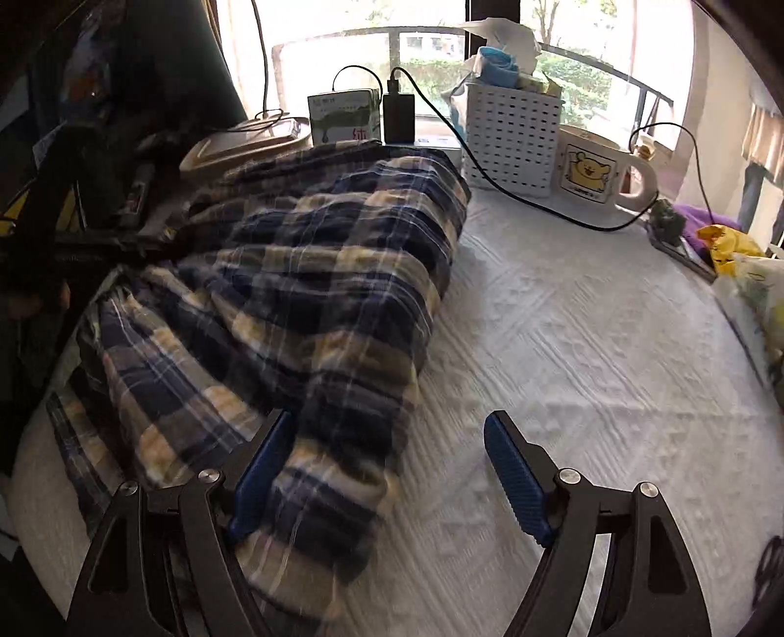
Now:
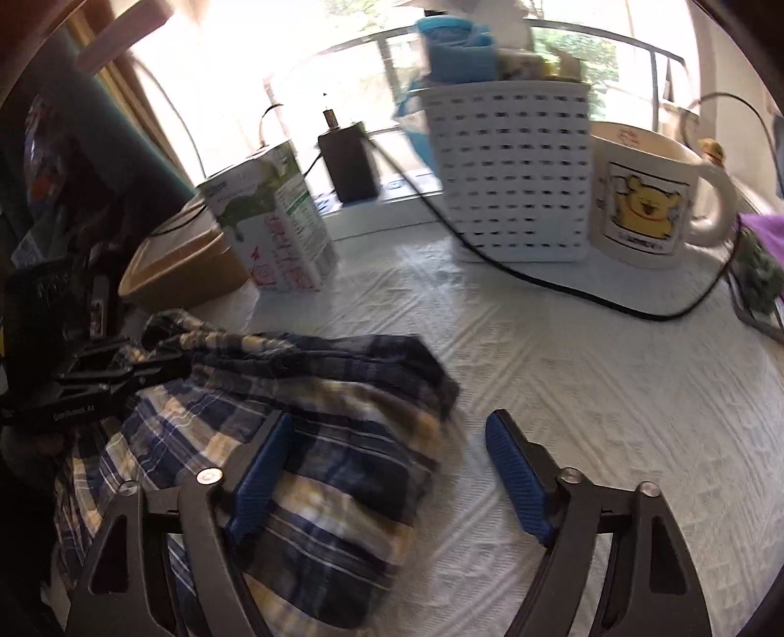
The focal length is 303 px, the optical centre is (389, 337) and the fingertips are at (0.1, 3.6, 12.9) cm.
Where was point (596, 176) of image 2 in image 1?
[559, 150]
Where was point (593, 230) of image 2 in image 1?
[554, 181]
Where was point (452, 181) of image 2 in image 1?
[477, 135]
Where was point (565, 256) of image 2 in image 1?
[535, 192]
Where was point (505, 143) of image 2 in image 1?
[511, 121]
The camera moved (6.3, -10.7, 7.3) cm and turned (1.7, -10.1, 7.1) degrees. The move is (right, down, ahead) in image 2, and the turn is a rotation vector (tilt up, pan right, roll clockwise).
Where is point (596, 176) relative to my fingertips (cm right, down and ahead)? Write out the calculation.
In image 1: (559, 150)
Lens distortion: too large to triangulate
Depth by eye ≈ 12.1 cm
Right of the camera ≈ 11.5 cm
Down from the camera ≈ -8.9 cm
From the fingertips = (right, down, depth) − fingertips = (11.5, -8.9, 12.1) − (0.1, 3.6, 12.9) = (11.4, -12.5, -0.8) cm
Between the fingers? no
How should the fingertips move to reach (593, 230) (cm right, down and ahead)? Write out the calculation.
In image 1: (554, 181)
Lens distortion: too large to triangulate
Depth by eye ≈ 15.0 cm
Right of the camera ≈ 12.9 cm
Down from the camera ≈ -6.7 cm
From the fingertips = (right, down, depth) − fingertips = (12.9, -6.7, 15.0) − (0.1, 3.6, 12.9) = (12.8, -10.3, 2.1) cm
Between the fingers? no
